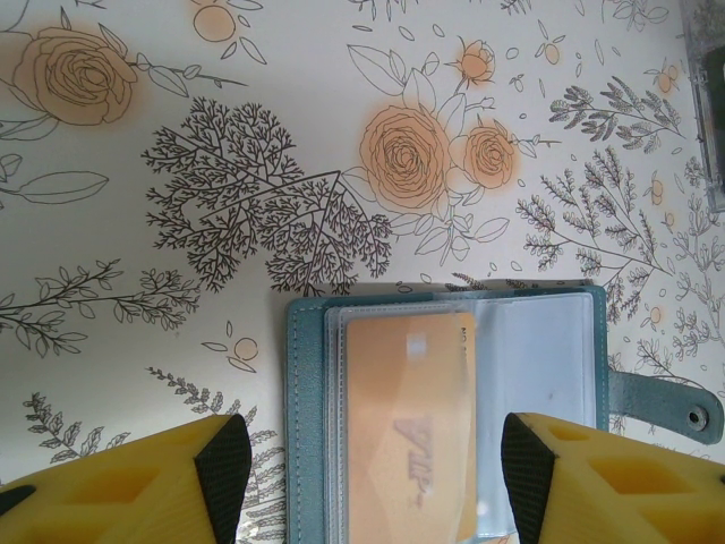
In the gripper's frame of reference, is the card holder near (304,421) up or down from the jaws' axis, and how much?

down: 3.3 centimetres

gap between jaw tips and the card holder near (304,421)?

5.5 centimetres

